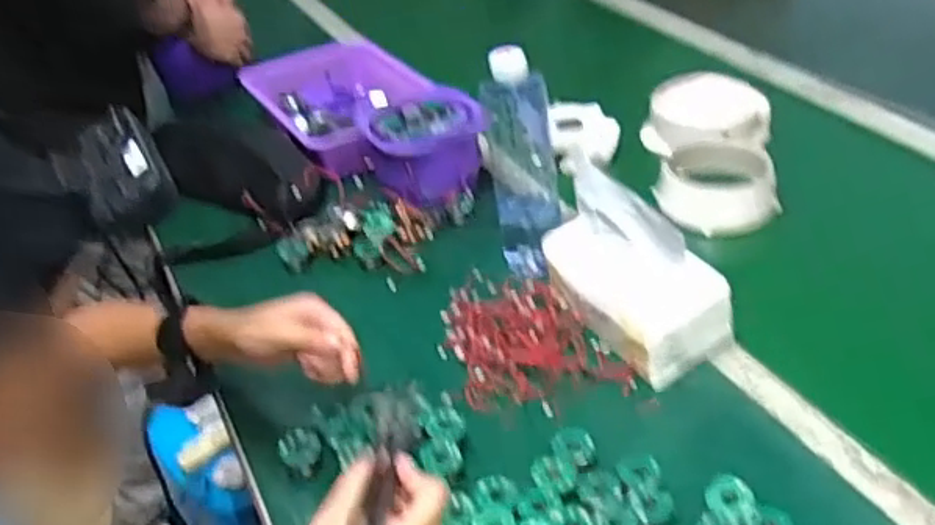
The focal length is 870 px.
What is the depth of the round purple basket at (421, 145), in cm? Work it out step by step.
Opposite edges: (355, 123), (487, 123)
Physical size: about 15.6 cm
Apparent size = 487 - 355 = 132 px
Distance = focal length * physical size / apparent size = 870 * 15.6 / 132 = 102.8 cm
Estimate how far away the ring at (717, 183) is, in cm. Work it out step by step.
Opposite edges: (651, 189), (777, 189)
Physical size: about 14.0 cm
Apparent size = 777 - 651 = 126 px
Distance = focal length * physical size / apparent size = 870 * 14.0 / 126 = 96.7 cm
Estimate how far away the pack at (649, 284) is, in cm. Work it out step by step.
Opposite edges: (571, 164), (732, 331)
Physical size: about 20.1 cm
Apparent size = sqrt((732 - 571)^2 + (331 - 164)^2) = 232 px
Distance = focal length * physical size / apparent size = 870 * 20.1 / 232 = 75.4 cm
